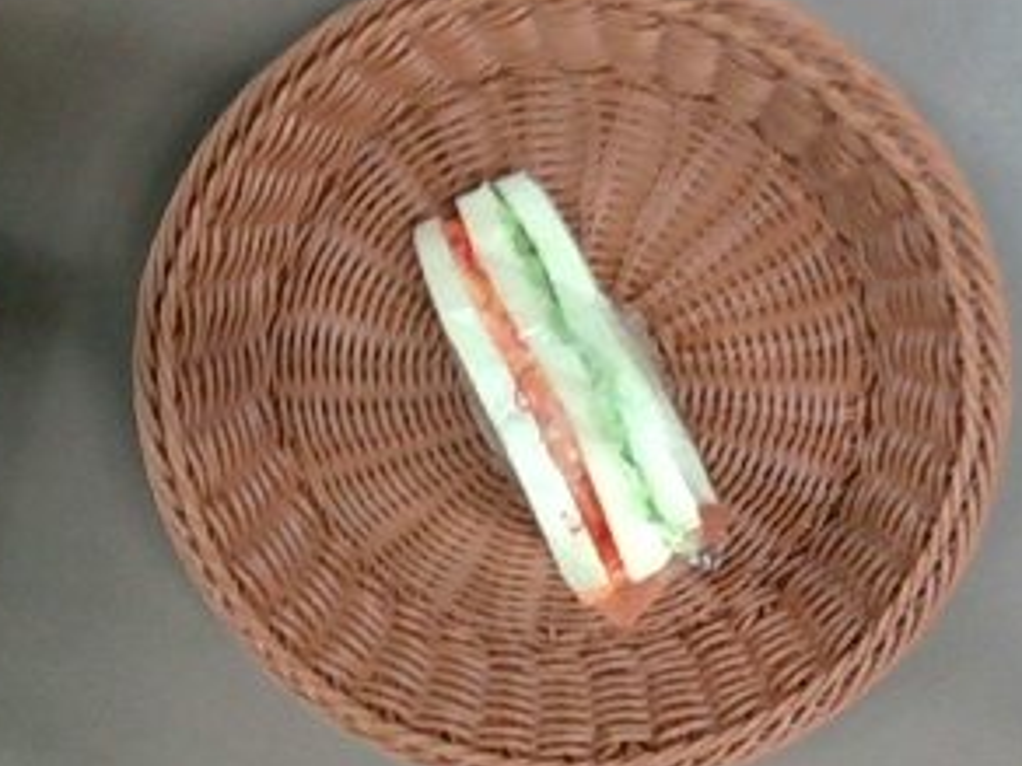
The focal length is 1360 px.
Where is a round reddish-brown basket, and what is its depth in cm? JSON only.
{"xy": [855, 253], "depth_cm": 47.6}
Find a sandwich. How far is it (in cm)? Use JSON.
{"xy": [565, 403], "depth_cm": 41.3}
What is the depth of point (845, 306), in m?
0.485
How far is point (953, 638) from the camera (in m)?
0.525
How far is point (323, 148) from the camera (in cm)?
46.8
